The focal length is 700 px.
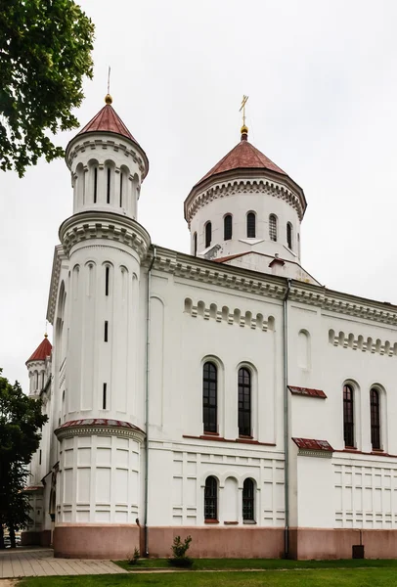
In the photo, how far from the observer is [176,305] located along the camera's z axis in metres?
31.5

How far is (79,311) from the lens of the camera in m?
28.7

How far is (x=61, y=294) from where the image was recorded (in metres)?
35.8

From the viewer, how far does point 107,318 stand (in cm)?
2856

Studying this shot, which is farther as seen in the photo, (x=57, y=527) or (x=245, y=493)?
(x=245, y=493)

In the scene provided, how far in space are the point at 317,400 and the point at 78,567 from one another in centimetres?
1536

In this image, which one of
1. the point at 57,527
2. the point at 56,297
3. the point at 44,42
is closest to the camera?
the point at 44,42

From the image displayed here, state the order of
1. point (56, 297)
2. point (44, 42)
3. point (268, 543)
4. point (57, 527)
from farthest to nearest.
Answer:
point (56, 297)
point (268, 543)
point (57, 527)
point (44, 42)

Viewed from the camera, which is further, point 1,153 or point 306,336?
point 306,336

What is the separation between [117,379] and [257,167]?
58.4 ft

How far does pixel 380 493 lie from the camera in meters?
35.8

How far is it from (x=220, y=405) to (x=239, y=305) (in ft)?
16.1

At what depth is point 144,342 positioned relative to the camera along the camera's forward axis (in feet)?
98.9

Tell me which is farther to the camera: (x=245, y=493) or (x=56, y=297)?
(x=56, y=297)

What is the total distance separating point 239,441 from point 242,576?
10.1 meters

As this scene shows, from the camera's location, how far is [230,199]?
4069 centimetres

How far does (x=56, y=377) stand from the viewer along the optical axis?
3756 centimetres

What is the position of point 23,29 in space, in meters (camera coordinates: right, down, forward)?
(-3.78, -5.70, 15.17)

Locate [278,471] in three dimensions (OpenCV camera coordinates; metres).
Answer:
(3.68, 8.20, 32.41)

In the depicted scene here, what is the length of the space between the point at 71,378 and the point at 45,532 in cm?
1336

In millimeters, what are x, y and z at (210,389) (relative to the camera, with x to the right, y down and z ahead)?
(558, 4399, 32031)

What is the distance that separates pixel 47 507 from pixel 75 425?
12.6 meters

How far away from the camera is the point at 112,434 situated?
2688 cm
